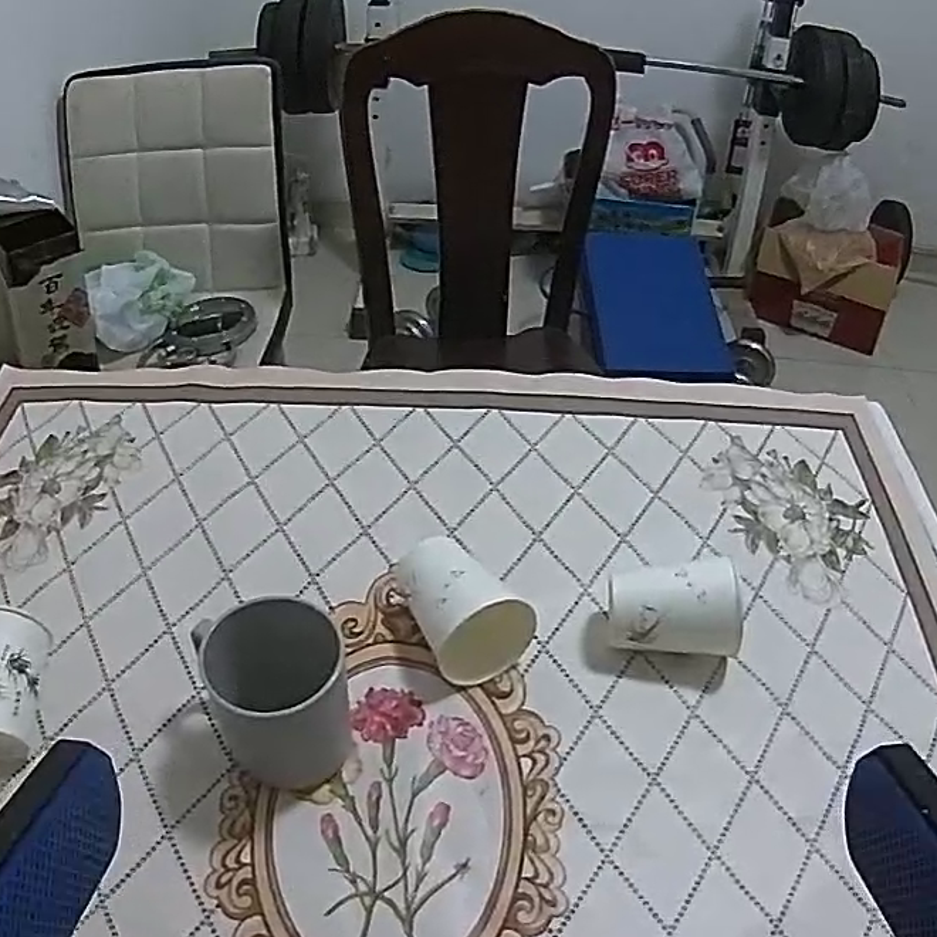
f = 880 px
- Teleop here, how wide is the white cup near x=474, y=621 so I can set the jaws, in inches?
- 2.4 inches.
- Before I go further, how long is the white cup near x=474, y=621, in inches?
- 4.1 inches.
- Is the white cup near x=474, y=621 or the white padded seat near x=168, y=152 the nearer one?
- The white cup.
